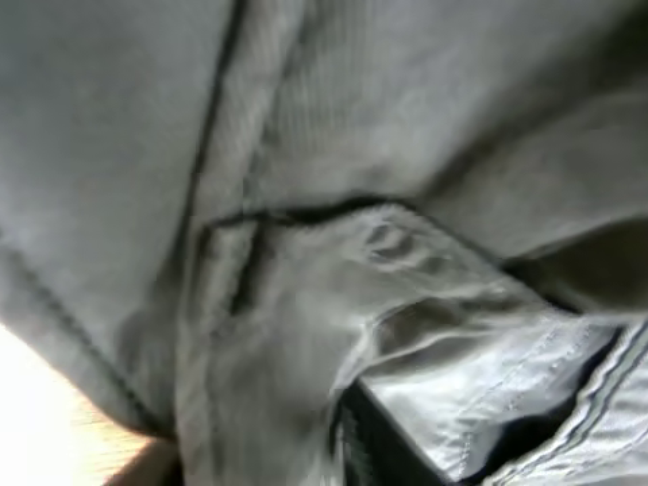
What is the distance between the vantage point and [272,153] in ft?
0.27

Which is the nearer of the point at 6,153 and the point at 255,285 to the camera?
the point at 6,153

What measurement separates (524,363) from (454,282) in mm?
53

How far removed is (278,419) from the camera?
0.09 meters

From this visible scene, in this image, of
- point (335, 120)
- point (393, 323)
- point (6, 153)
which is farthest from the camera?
point (393, 323)

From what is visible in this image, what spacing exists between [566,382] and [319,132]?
5.61 inches

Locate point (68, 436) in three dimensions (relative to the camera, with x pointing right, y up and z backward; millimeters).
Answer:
(-58, -44, -94)

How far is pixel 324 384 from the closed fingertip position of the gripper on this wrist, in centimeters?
1.0

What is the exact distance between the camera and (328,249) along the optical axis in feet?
0.32

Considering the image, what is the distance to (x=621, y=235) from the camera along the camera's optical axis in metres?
0.14

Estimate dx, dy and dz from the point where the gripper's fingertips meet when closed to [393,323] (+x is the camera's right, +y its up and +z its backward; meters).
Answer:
(0.027, 0.013, -0.021)

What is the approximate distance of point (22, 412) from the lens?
0.277ft

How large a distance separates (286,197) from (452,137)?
0.04 m

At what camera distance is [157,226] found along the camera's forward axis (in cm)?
8.1

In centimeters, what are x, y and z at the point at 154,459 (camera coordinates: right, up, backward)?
(-2.3, -3.0, -5.8)

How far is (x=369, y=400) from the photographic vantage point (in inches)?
3.17

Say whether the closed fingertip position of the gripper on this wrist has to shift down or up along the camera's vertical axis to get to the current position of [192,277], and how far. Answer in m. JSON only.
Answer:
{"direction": "up", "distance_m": 0.027}

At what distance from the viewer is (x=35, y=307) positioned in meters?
0.07

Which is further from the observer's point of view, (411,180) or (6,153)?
(411,180)

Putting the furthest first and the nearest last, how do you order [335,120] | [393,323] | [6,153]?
1. [393,323]
2. [335,120]
3. [6,153]

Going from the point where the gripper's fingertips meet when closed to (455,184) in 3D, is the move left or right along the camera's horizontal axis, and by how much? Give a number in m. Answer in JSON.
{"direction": "right", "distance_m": 0.040}

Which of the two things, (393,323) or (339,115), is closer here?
(339,115)

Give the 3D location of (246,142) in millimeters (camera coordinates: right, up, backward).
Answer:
(-14, 18, -79)

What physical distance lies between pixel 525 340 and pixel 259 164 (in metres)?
0.11

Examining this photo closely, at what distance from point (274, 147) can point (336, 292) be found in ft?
0.12

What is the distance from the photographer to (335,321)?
103mm

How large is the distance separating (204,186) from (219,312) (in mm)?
26
